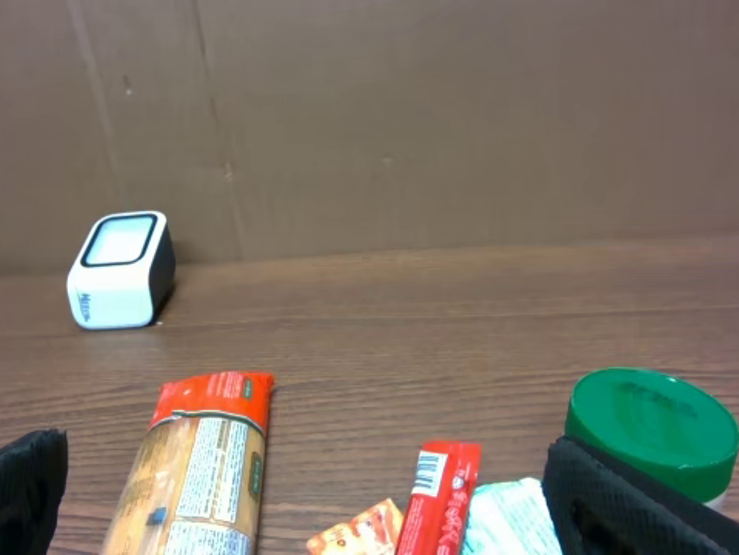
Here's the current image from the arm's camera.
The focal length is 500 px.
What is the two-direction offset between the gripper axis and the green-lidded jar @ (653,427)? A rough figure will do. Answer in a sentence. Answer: Aligning the claw with the green-lidded jar @ (653,427) in the gripper's frame takes 15 cm to the right and 8 cm down.
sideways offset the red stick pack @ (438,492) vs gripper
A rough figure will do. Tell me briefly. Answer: Probably 7 cm to the right.
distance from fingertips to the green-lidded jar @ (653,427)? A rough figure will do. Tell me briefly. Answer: About 20 cm.
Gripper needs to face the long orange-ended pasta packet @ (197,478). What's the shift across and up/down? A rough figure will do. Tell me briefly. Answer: Just 6 cm to the left and 15 cm down.
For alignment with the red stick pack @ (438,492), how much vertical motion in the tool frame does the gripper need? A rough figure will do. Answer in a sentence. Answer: That's 14 cm down, gripper frame.
